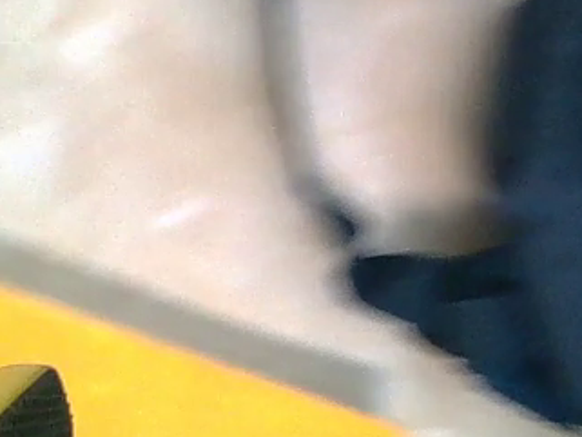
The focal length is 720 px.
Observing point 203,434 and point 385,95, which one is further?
point 385,95

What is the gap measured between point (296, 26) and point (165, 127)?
0.056 meters

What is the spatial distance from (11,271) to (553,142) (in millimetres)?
167

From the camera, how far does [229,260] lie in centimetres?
23.6

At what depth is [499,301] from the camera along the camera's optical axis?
0.228 m

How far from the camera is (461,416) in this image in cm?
26.0

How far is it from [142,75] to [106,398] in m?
0.098

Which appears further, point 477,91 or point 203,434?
point 477,91

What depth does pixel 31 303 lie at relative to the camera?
0.681 feet

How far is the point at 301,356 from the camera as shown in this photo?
0.799 feet

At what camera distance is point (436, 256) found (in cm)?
25.5

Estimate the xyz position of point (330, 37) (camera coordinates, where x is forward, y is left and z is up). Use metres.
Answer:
(0.243, -0.014, 0.063)

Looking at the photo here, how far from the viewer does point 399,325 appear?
0.828ft

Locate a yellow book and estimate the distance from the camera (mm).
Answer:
(182, 428), 218 mm

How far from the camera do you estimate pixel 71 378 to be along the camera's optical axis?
21.1 centimetres

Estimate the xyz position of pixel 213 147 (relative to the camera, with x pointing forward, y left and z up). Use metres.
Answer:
(0.234, 0.025, 0.023)

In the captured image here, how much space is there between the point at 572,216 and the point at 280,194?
9.3 centimetres
